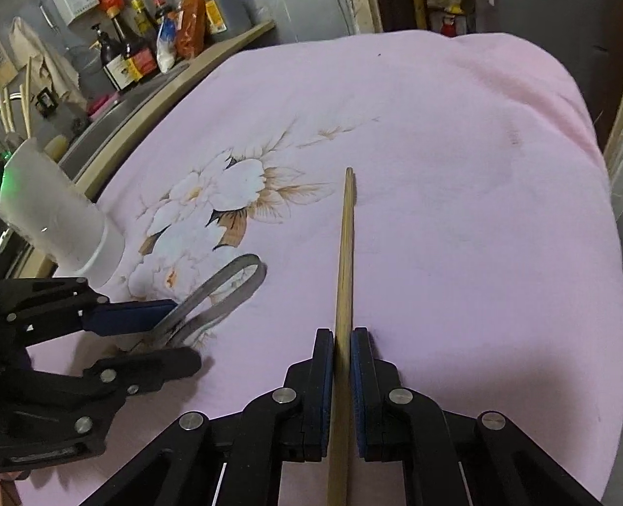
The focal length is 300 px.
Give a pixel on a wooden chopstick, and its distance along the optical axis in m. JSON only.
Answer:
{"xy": [345, 246], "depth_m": 0.151}

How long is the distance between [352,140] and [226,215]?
0.100 metres

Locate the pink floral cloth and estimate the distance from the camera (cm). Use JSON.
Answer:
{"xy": [464, 178], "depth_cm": 15.0}

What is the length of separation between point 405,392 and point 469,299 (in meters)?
0.060

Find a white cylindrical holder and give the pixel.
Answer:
(63,222)

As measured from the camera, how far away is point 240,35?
22.24 inches

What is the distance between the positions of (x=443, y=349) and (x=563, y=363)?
54 millimetres

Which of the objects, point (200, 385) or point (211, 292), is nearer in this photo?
point (200, 385)

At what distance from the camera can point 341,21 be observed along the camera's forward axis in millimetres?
557

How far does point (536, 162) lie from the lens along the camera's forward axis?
0.449 ft

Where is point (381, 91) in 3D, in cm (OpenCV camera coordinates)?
(5.6, -13.7, 22.3)

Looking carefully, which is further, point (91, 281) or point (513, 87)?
point (91, 281)

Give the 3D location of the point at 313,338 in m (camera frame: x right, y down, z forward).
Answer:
(0.001, 0.038, 0.131)

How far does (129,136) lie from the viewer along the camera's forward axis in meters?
0.382

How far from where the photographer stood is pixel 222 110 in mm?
293

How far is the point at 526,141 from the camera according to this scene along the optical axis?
0.147 metres

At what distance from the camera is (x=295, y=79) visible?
0.279 metres

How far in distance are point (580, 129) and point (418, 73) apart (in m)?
0.148

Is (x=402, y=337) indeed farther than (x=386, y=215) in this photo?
No

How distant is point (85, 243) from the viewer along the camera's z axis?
18.8cm
